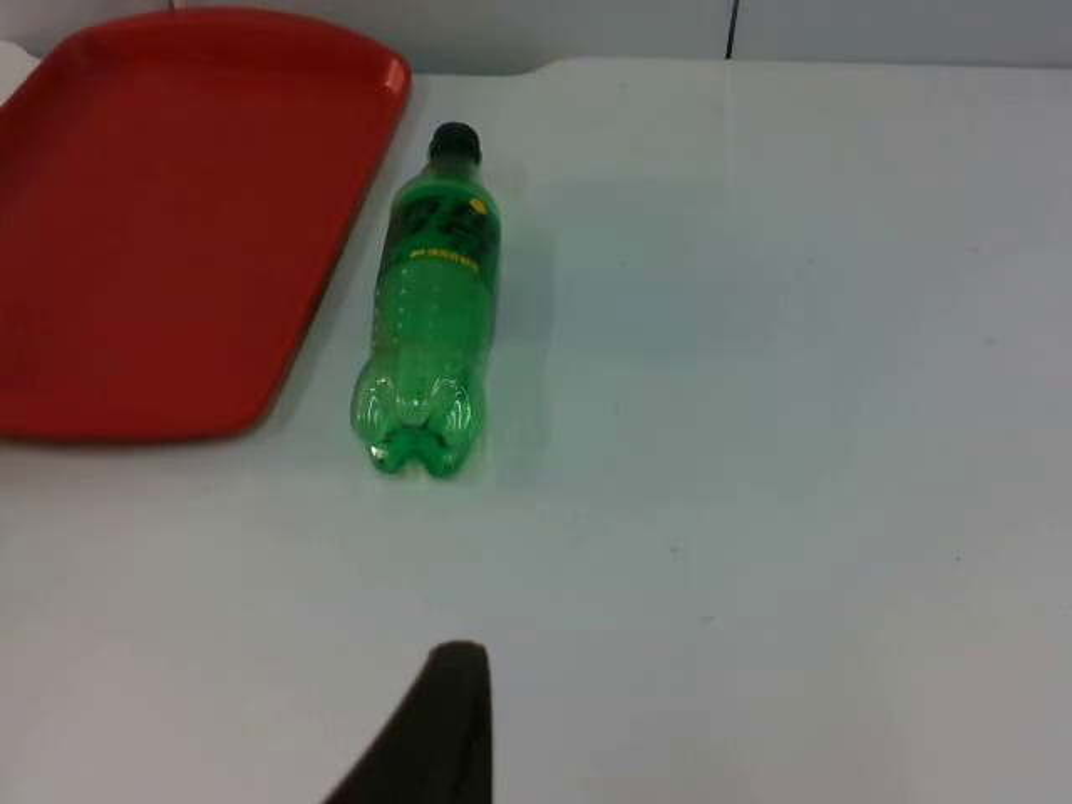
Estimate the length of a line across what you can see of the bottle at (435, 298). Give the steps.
Physical size ≈ 5.9 cm
Endpoints: (376, 293), (493, 303)
Size in the image = √((493 − 376)² + (303 − 293)²) = 117 px
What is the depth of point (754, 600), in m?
0.44
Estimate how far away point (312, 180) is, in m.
0.64
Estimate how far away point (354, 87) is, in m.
0.70
